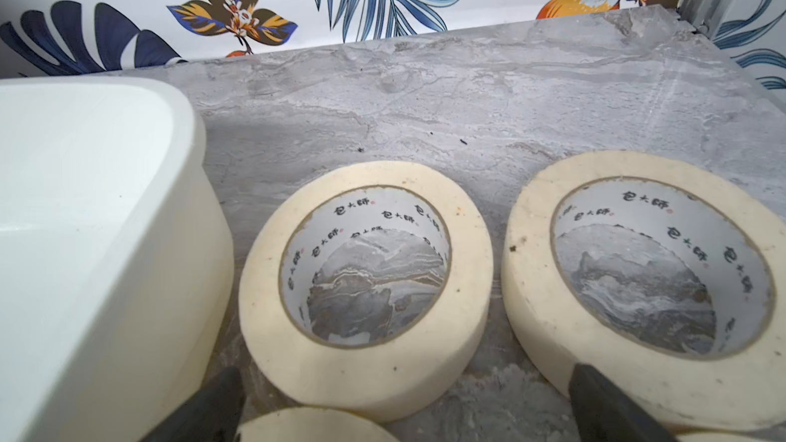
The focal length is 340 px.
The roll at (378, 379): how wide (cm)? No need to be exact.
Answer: Best guess: 11 centimeters.
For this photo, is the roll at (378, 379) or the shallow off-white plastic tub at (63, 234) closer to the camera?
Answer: Going with the roll.
